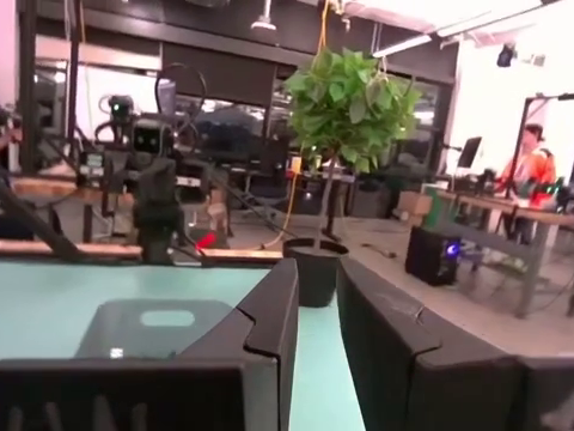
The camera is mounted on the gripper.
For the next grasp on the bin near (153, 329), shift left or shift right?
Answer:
left
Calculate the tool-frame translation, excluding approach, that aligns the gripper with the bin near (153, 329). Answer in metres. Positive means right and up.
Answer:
(-0.162, -0.220)
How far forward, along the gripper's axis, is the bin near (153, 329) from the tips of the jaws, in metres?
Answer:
0.265
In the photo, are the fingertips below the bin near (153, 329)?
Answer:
no
